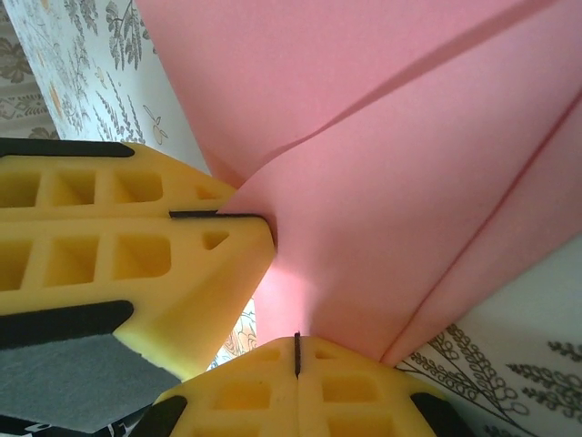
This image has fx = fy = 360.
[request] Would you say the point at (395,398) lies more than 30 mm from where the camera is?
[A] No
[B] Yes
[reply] B
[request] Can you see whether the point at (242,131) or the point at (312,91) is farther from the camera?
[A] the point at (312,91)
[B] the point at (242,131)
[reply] B
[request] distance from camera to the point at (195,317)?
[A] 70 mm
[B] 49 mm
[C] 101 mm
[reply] A
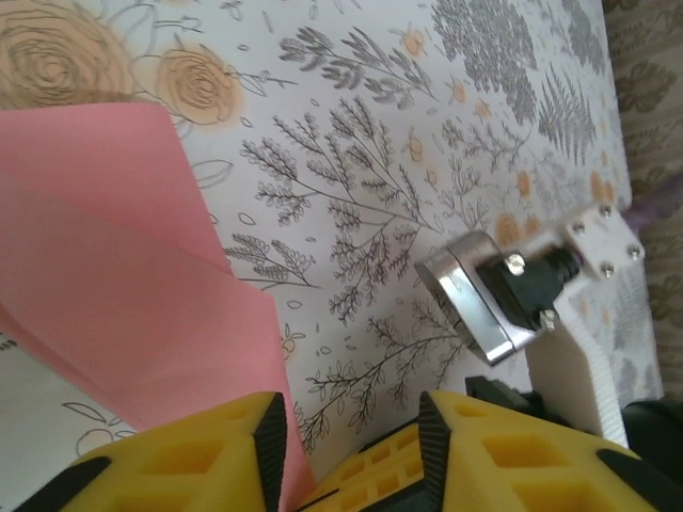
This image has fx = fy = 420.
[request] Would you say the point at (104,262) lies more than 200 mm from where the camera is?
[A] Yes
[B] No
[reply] B
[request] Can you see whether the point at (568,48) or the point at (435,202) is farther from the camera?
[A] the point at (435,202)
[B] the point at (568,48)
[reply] B
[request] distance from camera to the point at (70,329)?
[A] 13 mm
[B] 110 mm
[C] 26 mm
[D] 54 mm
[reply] B
